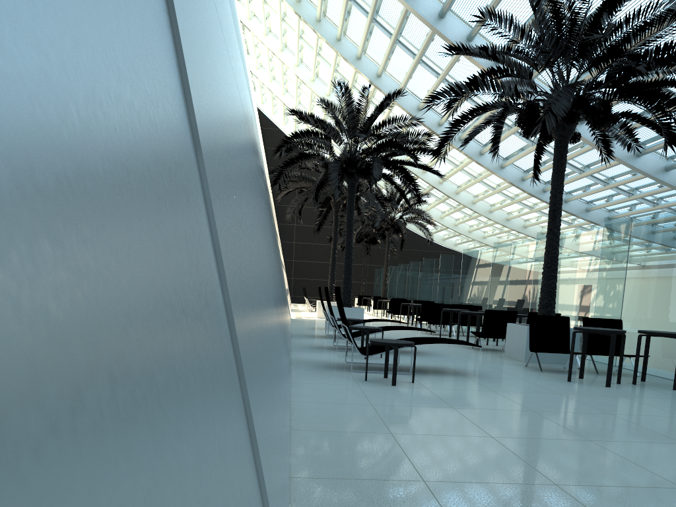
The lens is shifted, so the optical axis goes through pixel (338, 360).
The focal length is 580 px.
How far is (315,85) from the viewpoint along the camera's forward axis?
1057 inches

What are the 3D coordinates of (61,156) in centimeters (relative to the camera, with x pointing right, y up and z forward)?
(-30, 22, 62)

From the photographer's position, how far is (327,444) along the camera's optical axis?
13.6ft

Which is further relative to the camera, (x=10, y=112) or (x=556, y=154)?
(x=556, y=154)

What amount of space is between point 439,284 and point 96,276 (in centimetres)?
2146

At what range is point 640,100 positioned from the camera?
947 cm

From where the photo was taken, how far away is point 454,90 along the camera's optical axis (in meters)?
10.2

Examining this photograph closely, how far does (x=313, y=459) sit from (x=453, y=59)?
16.5m

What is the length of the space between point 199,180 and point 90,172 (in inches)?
43.0

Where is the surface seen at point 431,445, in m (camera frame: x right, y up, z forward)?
(0.69, -0.63, 4.25)

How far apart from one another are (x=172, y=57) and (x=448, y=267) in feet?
67.4

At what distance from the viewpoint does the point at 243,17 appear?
86.1ft

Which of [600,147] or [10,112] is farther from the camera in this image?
[600,147]

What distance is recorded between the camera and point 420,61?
18.4m

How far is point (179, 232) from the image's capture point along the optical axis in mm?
1260

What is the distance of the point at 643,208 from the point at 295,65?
16.5 metres

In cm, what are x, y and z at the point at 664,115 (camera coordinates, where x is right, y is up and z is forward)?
(518, 389, 914)

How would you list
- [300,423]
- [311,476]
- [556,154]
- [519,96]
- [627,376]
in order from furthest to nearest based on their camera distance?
[556,154] > [519,96] > [627,376] > [300,423] > [311,476]

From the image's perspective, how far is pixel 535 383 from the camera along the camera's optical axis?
25.4 feet

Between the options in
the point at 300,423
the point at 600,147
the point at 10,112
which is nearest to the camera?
the point at 10,112

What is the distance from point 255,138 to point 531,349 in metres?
7.18

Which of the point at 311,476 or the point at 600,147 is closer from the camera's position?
the point at 311,476

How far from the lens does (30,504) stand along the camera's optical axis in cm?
43
